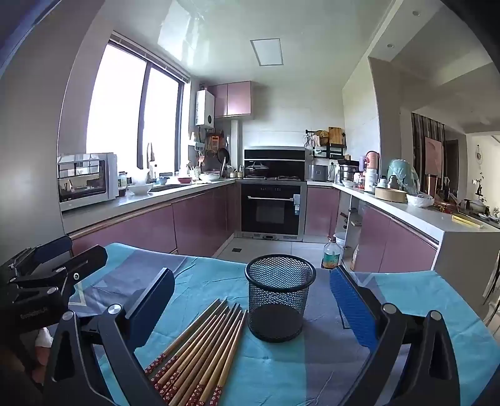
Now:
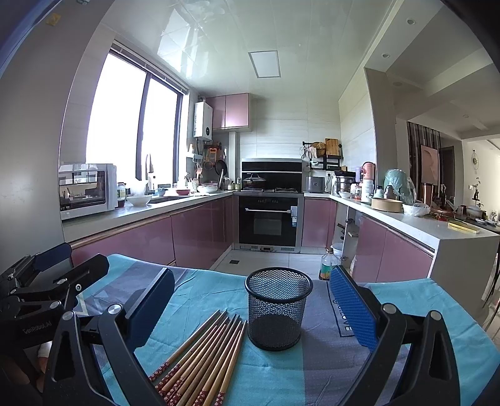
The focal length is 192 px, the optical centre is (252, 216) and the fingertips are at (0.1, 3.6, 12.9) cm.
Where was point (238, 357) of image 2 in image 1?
[237, 348]
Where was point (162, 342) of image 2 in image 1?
[159, 333]
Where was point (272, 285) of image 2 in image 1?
[273, 273]
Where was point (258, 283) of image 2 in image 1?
[259, 270]
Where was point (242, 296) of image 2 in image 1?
[243, 284]
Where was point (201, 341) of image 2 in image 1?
[200, 331]
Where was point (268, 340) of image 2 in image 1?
[269, 331]
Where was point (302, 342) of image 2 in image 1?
[304, 333]
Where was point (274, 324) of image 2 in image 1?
[275, 314]
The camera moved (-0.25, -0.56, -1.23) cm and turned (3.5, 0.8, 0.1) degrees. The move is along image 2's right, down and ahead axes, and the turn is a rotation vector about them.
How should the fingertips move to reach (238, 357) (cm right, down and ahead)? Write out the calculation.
In image 1: (237, 348)
Lens distortion: too large to triangulate
Depth by eye ≈ 20.4 cm
Right of the camera ≈ -1.9 cm
Down from the camera ≈ 18.7 cm
From the fingertips = (right, down, depth) − fingertips = (-1.9, 18.7, 20.4) − (0.1, 3.6, 12.9) = (-2.0, 15.1, 7.5) cm
Would the fingertips close on that exact spot? no
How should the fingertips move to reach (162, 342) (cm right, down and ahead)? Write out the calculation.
In image 1: (159, 333)
Lens distortion: too large to triangulate
Depth by eye ≈ 21.8 cm
Right of the camera ≈ -13.5 cm
Down from the camera ≈ 18.9 cm
From the fingertips = (right, down, depth) − fingertips = (-13.5, 18.9, 21.8) − (0.1, 3.6, 12.9) = (-13.6, 15.3, 8.9) cm
Would the fingertips close on that exact spot? no
